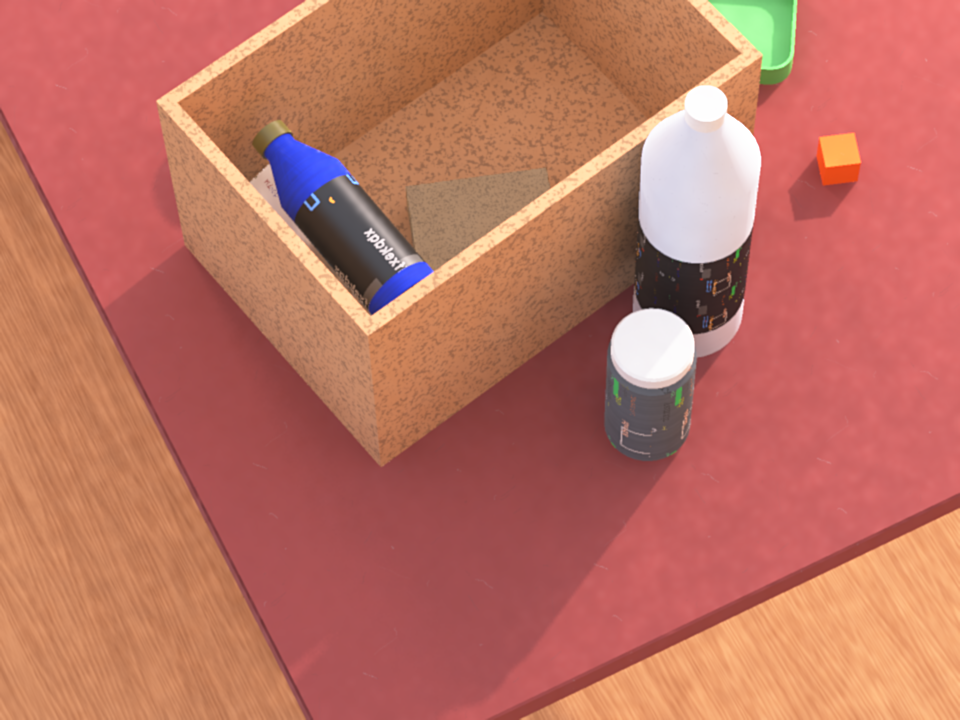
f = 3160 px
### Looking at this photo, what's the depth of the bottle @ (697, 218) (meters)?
2.33 metres

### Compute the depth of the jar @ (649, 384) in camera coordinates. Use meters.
2.37 metres

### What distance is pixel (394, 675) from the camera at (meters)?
2.40 metres

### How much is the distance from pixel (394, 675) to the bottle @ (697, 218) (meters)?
0.42 metres

